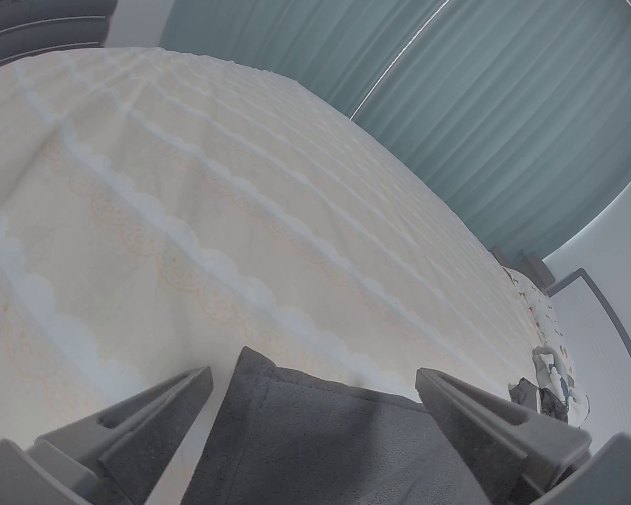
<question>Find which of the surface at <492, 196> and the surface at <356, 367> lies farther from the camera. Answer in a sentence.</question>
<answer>For the surface at <492, 196> versus the surface at <356, 367>, the deeper object is the surface at <492, 196>.</answer>
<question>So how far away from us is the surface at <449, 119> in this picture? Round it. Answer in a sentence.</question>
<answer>The camera depth at the surface at <449, 119> is 99 cm.</answer>
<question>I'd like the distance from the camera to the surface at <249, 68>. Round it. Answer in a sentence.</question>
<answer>The distance from the camera to the surface at <249, 68> is 61 cm.</answer>
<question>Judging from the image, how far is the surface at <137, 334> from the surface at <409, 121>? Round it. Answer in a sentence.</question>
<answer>The surface at <137, 334> and the surface at <409, 121> are 140 cm apart.</answer>
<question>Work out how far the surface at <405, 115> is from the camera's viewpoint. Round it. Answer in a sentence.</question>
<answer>Seen from the camera, the surface at <405, 115> lies at a depth of 108 cm.</answer>
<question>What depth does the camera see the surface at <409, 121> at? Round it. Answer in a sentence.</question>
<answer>The z-distance from the camera to the surface at <409, 121> is 108 cm.</answer>
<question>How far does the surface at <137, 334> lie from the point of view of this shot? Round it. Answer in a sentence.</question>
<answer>In this image, the depth of the surface at <137, 334> is roughly 8 cm.</answer>
